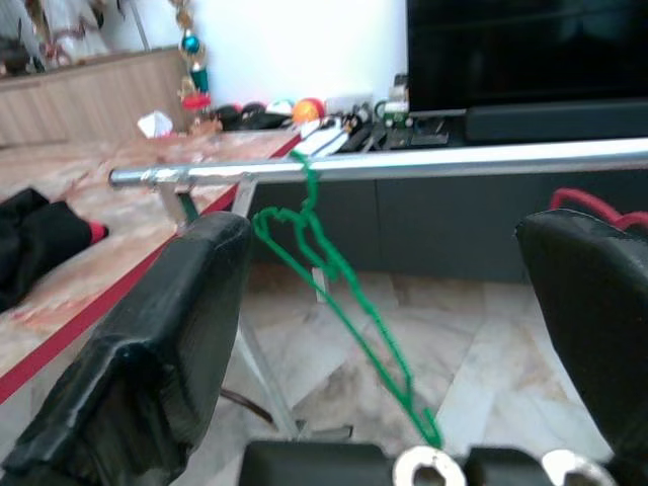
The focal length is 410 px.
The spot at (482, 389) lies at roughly 41.7in from the camera.
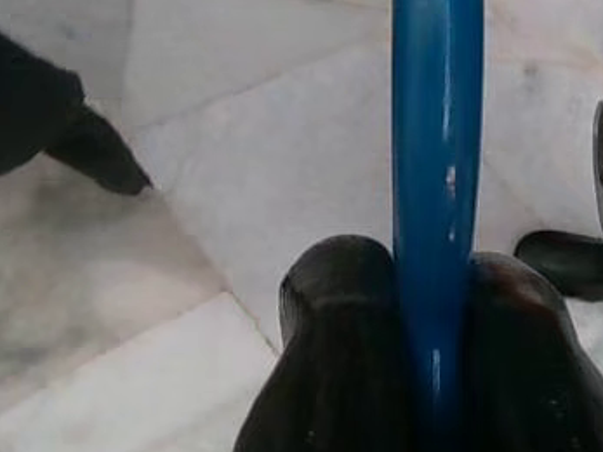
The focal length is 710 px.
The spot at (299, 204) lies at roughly 32.7in from the camera.
